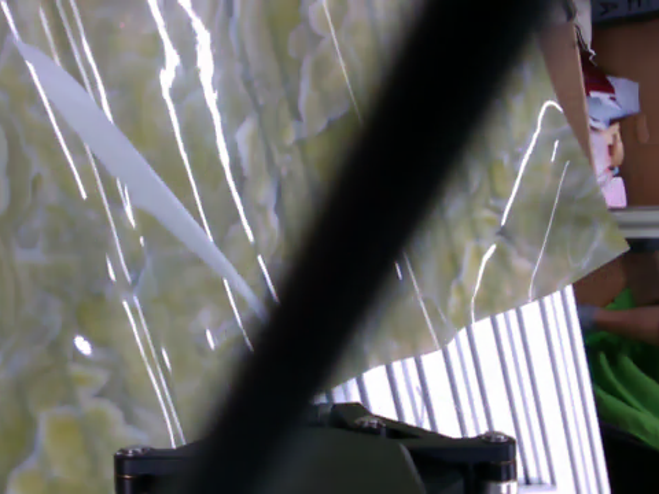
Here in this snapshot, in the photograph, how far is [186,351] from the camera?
498 millimetres

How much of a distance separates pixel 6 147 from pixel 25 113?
32 mm

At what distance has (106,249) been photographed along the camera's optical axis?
0.47m

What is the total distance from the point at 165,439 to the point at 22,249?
0.17 metres

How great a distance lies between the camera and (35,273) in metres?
0.44

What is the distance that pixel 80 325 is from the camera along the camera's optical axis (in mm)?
450

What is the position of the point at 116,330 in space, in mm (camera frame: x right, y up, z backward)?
(-161, -63, -466)

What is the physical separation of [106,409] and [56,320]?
0.242 ft

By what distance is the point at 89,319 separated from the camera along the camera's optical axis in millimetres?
456

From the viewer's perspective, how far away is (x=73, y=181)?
0.47 metres

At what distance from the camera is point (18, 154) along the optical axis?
1.482ft

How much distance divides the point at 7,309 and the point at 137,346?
0.10 m

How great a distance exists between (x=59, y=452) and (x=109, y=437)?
0.114 feet

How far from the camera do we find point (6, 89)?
45.6 cm

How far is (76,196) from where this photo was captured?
0.47 m

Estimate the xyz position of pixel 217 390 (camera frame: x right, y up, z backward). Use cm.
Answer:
(-9.2, -11.8, -50.7)

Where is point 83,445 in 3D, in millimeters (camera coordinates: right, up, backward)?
(-173, -139, -432)

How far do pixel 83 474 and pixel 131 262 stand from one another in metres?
0.16
